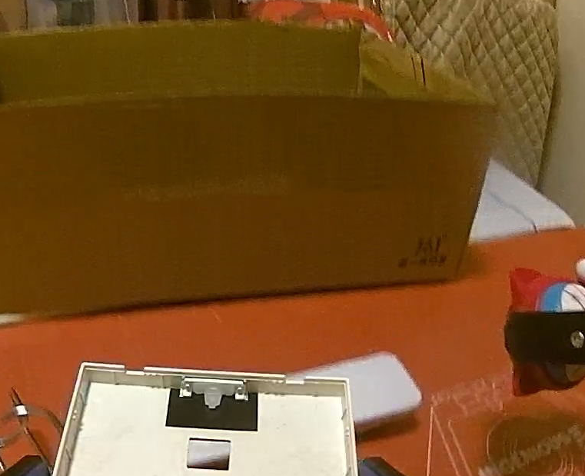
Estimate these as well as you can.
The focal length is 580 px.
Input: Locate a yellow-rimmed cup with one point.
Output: can't see any yellow-rimmed cup
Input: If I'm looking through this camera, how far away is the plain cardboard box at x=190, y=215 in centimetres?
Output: 30.7
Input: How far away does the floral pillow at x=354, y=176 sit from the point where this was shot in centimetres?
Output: floral pillow not visible
